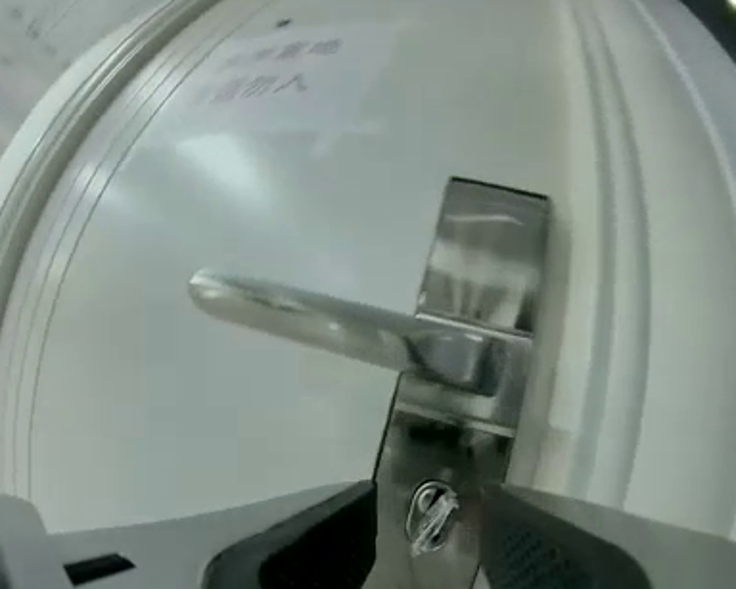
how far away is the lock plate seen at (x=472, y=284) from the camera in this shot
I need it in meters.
0.157 meters

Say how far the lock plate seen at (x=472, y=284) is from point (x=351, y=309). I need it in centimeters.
8.5 centimeters

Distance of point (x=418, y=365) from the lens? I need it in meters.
0.091 meters

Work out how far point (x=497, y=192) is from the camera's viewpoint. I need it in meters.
0.176 meters

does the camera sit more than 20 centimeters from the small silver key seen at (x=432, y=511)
no

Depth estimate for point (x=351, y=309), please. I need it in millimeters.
102 millimeters

